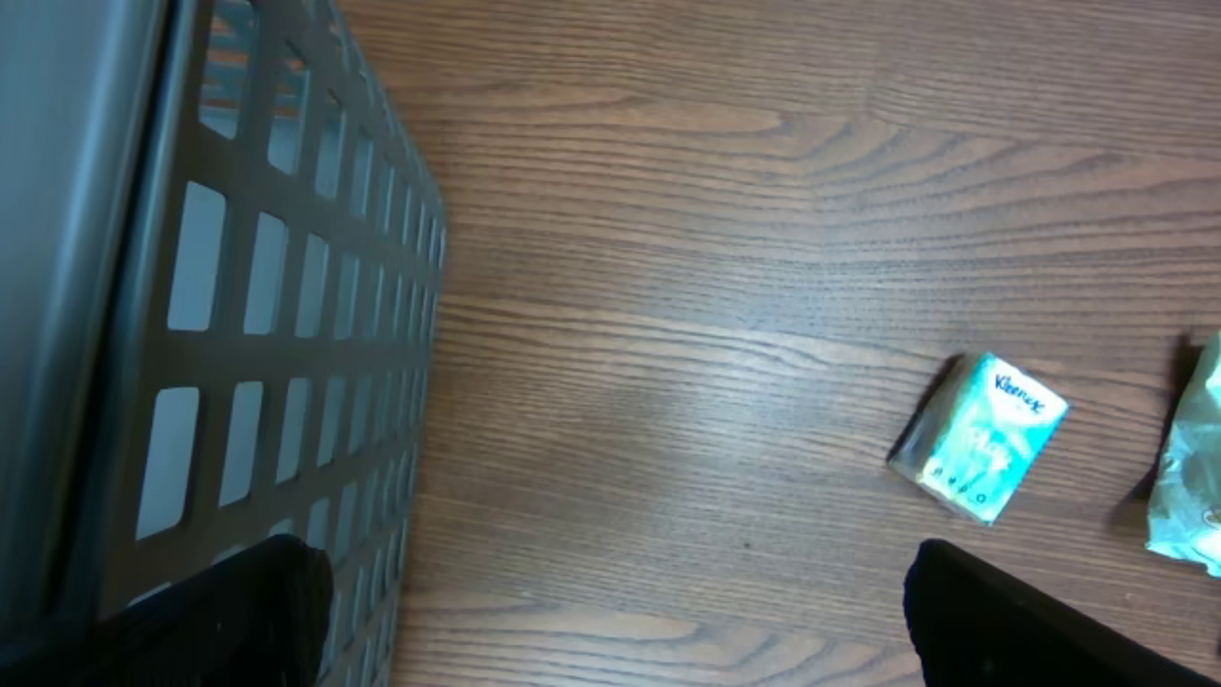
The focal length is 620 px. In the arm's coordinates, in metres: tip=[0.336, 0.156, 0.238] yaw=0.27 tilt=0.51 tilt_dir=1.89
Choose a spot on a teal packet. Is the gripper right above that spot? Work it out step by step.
Teal packet: at (989, 418)
Going straight down, the gripper lands at: (621, 429)
Offset right in the picture ≈ 0.182 m
Offset up in the picture ≈ 0.010 m
Picture right, in the arm's axes = (cos(yaw), sin(yaw)) = (cos(0.27), sin(0.27)) = (0.964, 0.267)
Picture up, in the arm's axes = (-sin(yaw), cos(yaw)) = (-0.267, 0.964)
Move = offset right × picture right + offset up × picture up = 0.182 × (0.964, 0.267) + 0.010 × (-0.267, 0.964) = (0.173, 0.058) m
Goal = tip + move = (0.336, 0.156) + (0.173, 0.058) = (0.509, 0.214) m
Distance to move = √(0.173² + 0.058²) = 0.182 m
Lined up (within 0.02 m)? 0.182 ≥ 0.02, so no
